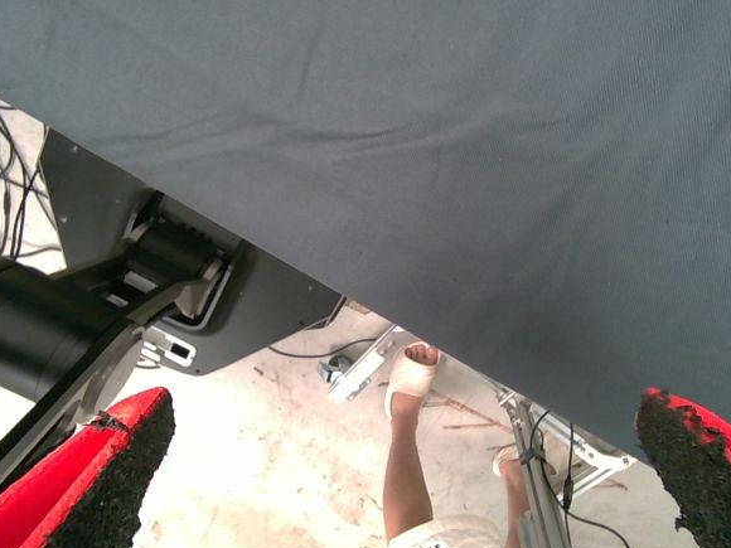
what is distance of the white shoe at (414, 374) to the camera
A. 1.174 metres
B. 2.257 metres

A.

What is the Euclidean distance between the spot at (363, 496) and the spot at (52, 539)?
A. 0.413 metres
B. 0.791 metres
C. 1.515 metres
D. 2.904 metres

C.

What depth does the camera see the spot at (470, 537) at?
A. 0.291 metres
B. 0.870 metres
C. 0.603 metres
D. 0.419 metres

B.

